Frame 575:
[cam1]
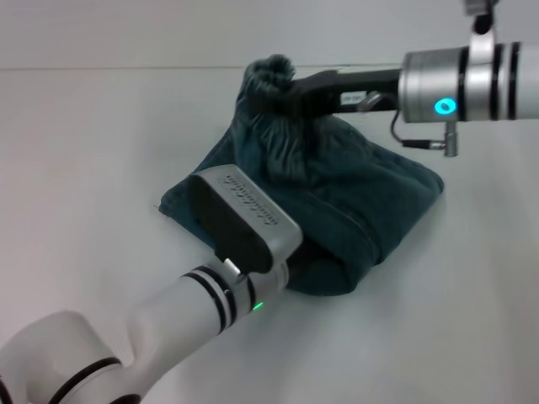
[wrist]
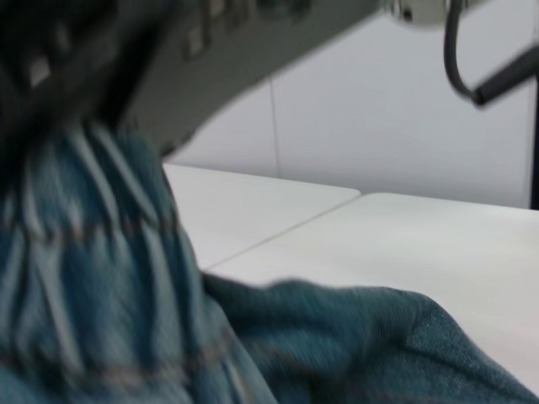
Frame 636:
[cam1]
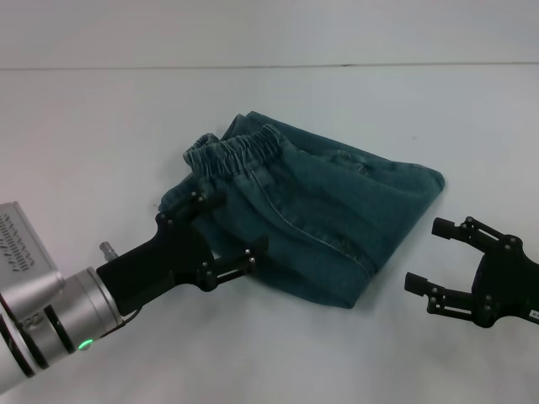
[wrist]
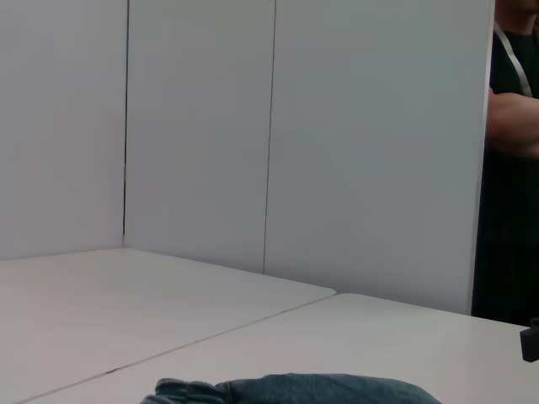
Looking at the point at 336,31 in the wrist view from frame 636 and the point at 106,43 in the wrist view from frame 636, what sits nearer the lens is the point at 336,31 in the wrist view from frame 636.
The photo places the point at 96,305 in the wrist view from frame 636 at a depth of 28.8 inches.
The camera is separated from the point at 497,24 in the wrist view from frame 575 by 23.3 inches.
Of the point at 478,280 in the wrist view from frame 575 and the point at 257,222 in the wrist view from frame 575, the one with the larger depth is the point at 257,222 in the wrist view from frame 575.
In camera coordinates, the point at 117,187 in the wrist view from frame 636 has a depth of 46.7 inches.
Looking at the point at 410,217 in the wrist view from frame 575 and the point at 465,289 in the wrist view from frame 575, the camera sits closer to the point at 465,289 in the wrist view from frame 575.
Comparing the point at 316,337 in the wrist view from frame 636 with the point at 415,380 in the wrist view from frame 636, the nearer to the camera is the point at 415,380 in the wrist view from frame 636.
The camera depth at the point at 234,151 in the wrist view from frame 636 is 40.7 inches.
